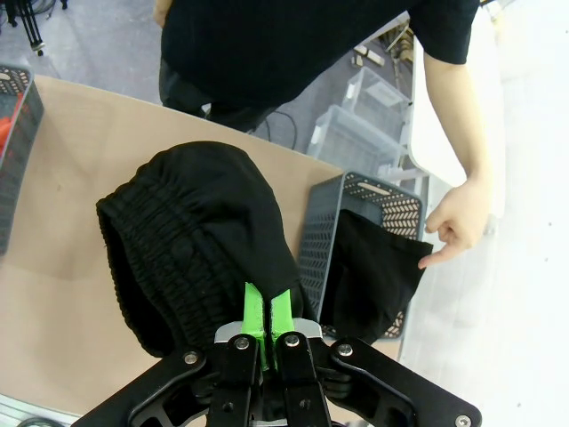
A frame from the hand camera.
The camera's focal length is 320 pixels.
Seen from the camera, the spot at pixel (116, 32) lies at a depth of 1265 mm.
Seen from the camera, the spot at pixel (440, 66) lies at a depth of 426 mm.
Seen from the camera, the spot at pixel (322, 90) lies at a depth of 1771 mm.
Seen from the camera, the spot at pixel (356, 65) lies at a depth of 1888 mm.
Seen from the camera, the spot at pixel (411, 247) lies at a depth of 627 mm.
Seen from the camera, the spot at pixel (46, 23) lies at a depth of 1085 mm.
